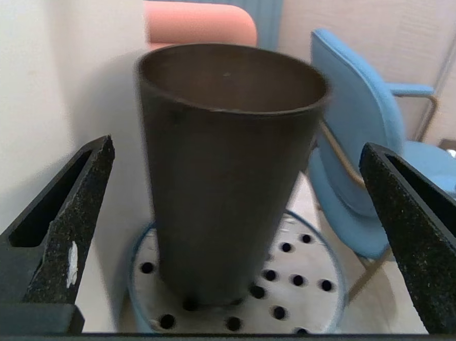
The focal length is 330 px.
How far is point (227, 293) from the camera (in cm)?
18.0
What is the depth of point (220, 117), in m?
0.113
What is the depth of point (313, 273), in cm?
19.7
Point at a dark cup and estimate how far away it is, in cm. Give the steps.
Location: (232, 97)
Edges: (229, 45), (250, 282)
Size in pixels = √((250 − 229)² + (282 − 45)²) = 238 px
Actual size ≈ 12.6 cm
Depth = focal length × actual size / size in pixels = 330 × 12.6 / 238 = 17.5 cm
